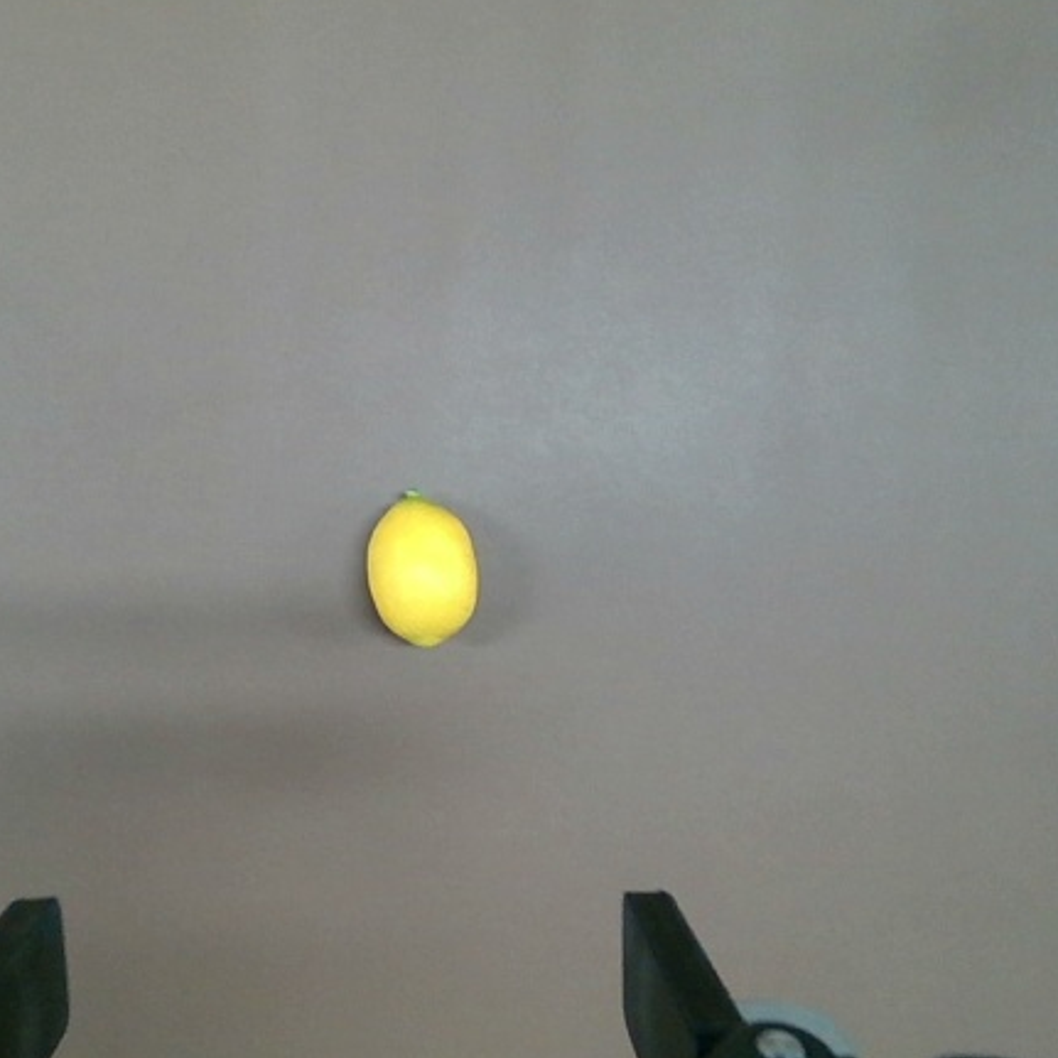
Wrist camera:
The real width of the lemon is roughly 0.076 m.
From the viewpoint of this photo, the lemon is 0.540 m away.
